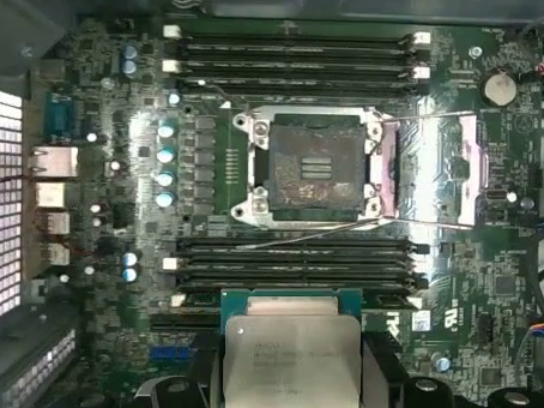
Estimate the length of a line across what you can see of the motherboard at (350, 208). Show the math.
Actual size ≈ 30.6 cm
Opposite edges: (36, 204), (537, 211)
Size in the image = sqrt((537 - 36)^2 + (211 - 204)^2) = 501 px
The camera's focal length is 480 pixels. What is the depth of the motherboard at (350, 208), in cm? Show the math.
Depth = focal length * actual size / size in the image = 480 * 30.6 / 501 = 29.3 cm
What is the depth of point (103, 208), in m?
0.29
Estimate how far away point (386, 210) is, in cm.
29.4
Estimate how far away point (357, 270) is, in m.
0.30
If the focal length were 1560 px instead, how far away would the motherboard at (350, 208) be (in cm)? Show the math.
Depth = focal length * actual size / size in the image = 1560 * 30.6 / 501 = 95.3 cm
